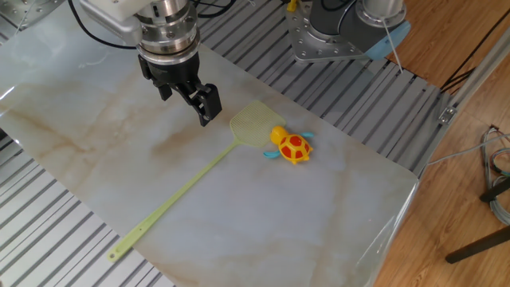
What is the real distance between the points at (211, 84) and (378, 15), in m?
0.472
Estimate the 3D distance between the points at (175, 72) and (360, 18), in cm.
52.1
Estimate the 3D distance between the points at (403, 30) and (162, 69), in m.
0.607
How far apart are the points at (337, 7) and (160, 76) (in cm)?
56.5
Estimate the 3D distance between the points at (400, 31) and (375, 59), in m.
0.088
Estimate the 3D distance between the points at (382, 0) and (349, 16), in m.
0.123
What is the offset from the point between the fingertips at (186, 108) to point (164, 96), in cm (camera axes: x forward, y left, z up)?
0.2, 4.0, 2.1
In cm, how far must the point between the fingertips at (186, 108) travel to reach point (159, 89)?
5.6
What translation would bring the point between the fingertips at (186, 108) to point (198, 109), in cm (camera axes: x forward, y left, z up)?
-6.2, -2.9, -0.7
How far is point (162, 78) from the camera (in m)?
0.526
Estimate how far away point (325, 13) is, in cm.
93.7
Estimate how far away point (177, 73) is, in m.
0.517
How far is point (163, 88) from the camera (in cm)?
63.5
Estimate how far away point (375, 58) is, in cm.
89.9
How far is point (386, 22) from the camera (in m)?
0.822
